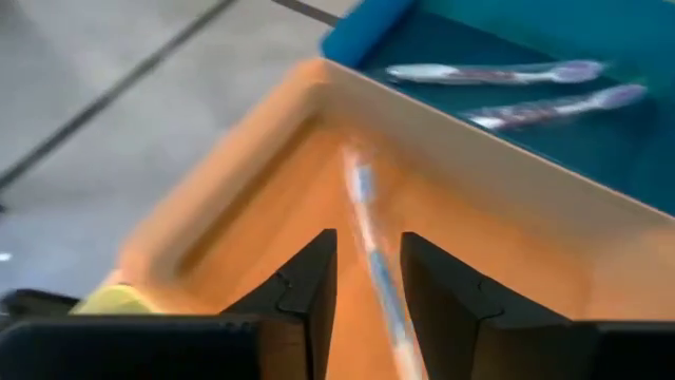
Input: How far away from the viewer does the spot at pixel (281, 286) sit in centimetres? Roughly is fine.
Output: 7 cm
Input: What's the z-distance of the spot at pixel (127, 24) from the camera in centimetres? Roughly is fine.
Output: 184 cm
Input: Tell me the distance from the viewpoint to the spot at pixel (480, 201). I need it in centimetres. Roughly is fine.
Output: 25 cm
